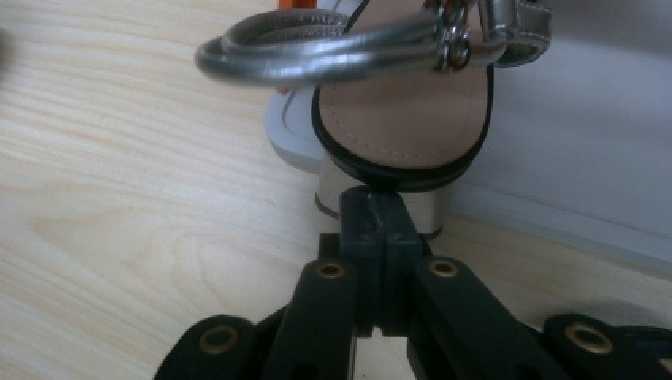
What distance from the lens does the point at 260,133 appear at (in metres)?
0.179

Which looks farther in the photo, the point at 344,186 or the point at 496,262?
the point at 496,262

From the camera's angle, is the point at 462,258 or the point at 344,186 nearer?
the point at 344,186

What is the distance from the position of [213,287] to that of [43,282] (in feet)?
0.264

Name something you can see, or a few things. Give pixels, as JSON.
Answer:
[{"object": "silver-strapped sandal", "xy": [400, 119]}]

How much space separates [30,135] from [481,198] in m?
0.237

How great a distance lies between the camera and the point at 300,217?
160 millimetres

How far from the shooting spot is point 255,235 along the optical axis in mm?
158

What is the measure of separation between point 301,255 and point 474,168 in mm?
85

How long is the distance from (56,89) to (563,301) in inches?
11.18

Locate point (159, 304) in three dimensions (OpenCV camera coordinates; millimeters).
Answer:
(-77, 50, 149)

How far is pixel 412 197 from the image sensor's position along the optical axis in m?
0.099

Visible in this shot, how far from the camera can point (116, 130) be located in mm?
187

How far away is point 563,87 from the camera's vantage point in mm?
165

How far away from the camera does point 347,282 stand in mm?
67

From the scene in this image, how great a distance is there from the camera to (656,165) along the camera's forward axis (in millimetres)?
146

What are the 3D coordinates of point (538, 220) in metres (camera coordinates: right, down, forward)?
(0.083, 0.013, 0.140)

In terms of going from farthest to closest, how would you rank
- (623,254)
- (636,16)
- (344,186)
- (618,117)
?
(636,16)
(618,117)
(623,254)
(344,186)
